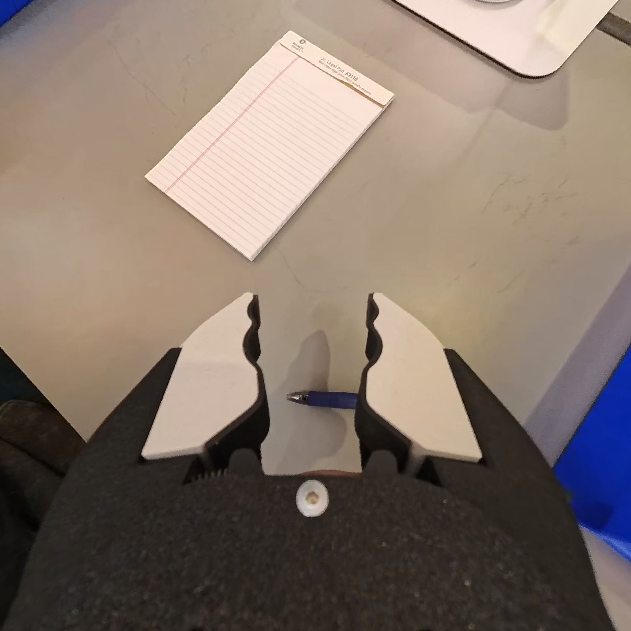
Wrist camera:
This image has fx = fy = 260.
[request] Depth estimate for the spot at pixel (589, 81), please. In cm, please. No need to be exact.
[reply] 24 centimeters
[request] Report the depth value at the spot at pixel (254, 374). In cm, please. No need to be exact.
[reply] 8 centimeters
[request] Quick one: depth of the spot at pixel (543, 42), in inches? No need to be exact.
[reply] 10 inches
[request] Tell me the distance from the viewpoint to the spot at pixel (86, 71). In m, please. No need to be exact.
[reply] 0.27 meters
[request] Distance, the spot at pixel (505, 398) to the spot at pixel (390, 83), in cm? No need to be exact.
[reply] 30 centimeters
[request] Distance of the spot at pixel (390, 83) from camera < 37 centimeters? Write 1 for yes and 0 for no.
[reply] 1
